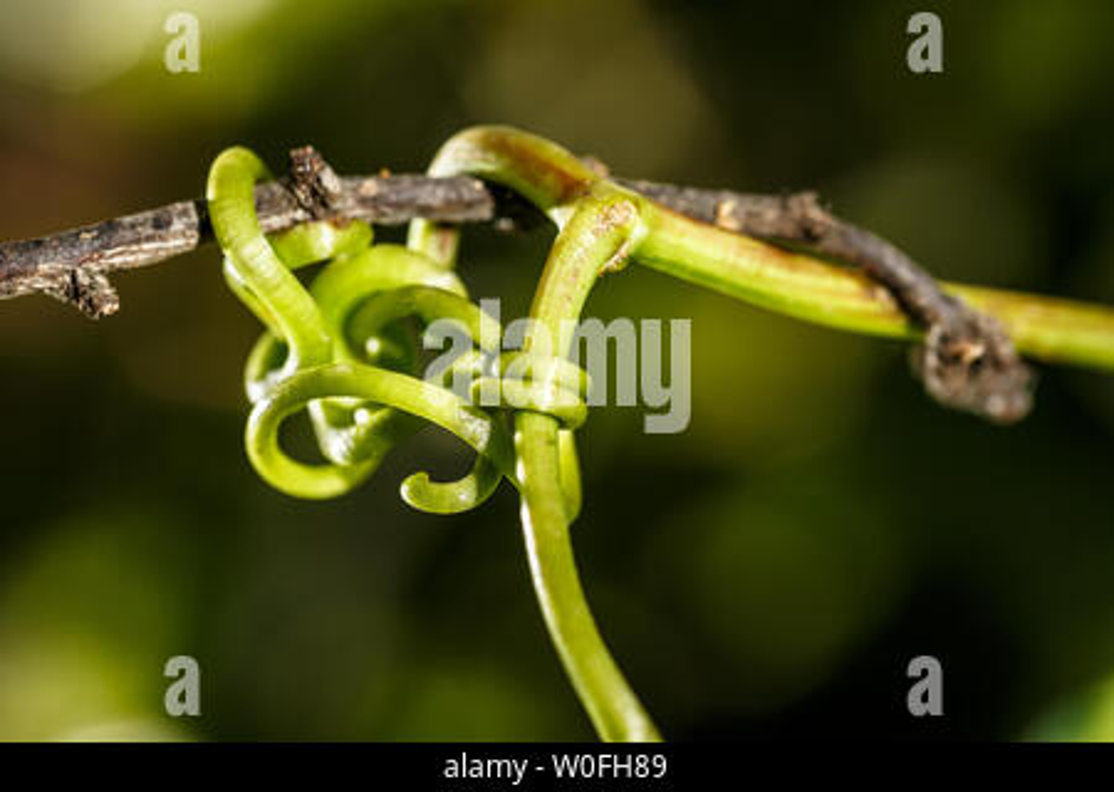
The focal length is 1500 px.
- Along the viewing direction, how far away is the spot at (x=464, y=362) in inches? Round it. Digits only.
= 3
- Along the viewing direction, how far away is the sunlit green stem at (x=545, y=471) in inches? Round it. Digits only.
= 3
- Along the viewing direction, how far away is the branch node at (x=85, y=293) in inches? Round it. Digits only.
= 3
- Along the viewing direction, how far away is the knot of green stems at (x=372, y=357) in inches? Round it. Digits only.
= 4
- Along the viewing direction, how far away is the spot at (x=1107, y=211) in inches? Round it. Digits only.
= 6
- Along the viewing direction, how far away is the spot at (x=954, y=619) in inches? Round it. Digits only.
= 6
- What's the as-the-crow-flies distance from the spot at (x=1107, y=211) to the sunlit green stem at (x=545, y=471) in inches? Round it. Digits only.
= 3
